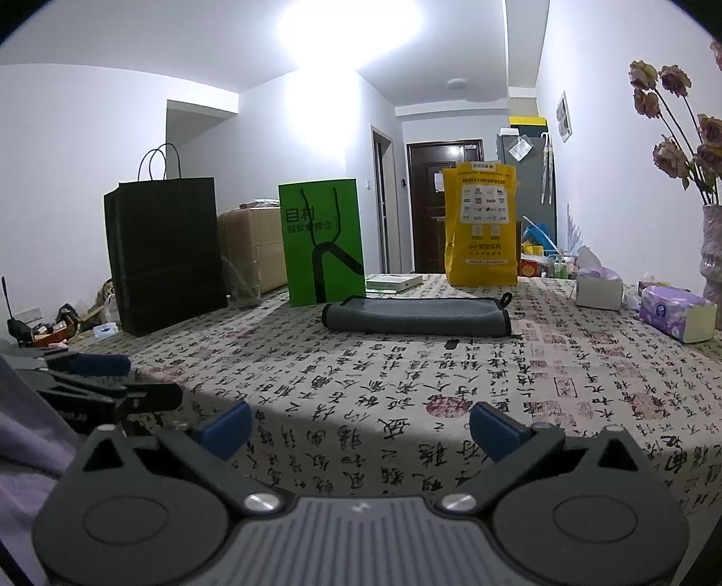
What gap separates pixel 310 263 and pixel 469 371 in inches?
18.14

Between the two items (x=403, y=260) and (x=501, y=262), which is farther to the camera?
(x=403, y=260)

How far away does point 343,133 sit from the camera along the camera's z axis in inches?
115.75

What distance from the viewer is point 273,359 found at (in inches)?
17.56

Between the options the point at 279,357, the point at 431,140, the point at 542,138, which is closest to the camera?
the point at 279,357

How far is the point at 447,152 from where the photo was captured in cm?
454.7

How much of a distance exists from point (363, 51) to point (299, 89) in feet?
2.624

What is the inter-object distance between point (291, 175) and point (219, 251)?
284.8 cm

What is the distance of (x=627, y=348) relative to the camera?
0.372 m

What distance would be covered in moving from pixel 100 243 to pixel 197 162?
2054 mm

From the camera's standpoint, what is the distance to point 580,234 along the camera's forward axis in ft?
6.278

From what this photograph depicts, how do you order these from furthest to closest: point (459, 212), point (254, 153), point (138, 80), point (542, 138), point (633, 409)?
point (254, 153)
point (542, 138)
point (138, 80)
point (459, 212)
point (633, 409)

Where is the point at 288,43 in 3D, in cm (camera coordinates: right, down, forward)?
(-70.8, -262.7, 226.1)

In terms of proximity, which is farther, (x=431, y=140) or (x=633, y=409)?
(x=431, y=140)

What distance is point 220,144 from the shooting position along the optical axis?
337.4cm

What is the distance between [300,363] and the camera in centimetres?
43.0

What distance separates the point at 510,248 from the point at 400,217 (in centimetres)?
415.6

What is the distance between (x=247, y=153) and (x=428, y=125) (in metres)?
2.861

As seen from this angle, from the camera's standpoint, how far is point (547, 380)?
1.068 feet

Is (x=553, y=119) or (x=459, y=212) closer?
(x=459, y=212)

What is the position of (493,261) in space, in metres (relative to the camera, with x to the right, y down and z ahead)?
(0.321, -0.156, 0.779)

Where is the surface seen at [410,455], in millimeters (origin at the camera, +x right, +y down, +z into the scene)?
(39, 110, 265)

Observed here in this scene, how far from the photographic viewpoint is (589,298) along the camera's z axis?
1.846 feet
